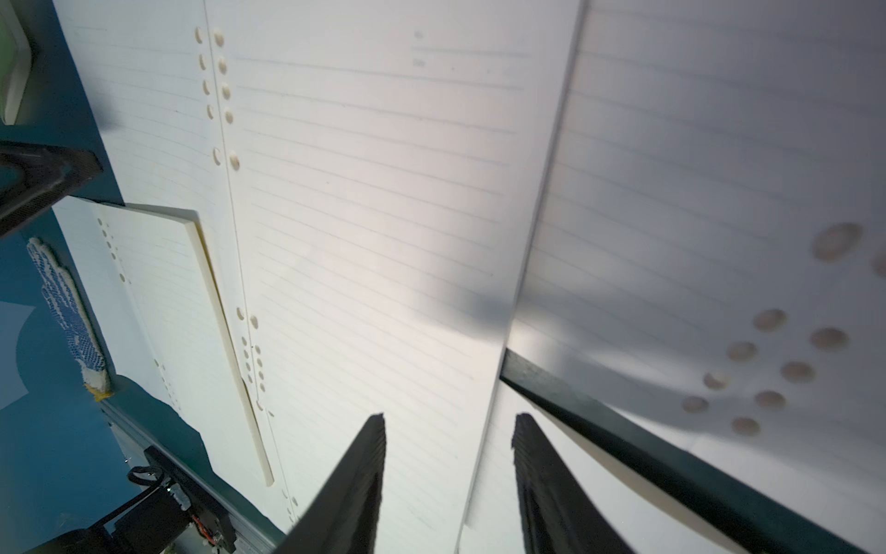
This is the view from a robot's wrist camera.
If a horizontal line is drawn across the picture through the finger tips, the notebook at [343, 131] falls above it.
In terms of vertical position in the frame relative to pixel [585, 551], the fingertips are further up.
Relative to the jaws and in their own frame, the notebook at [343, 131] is 1.5 inches left, 3.1 inches up and 2.4 inches forward.
